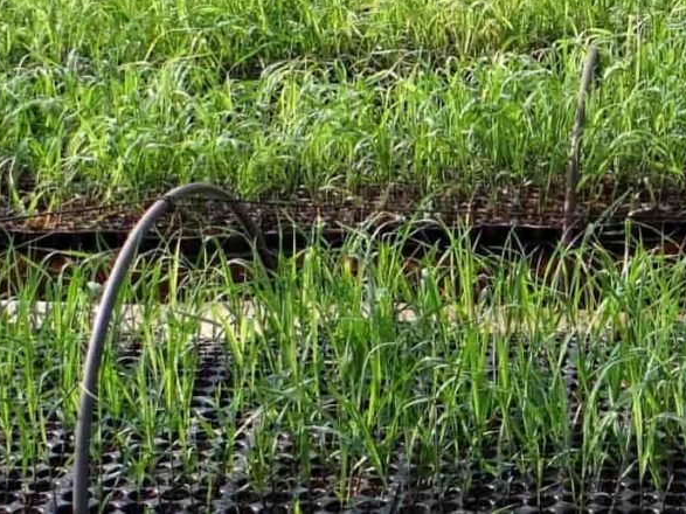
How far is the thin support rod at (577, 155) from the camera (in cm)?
317.0
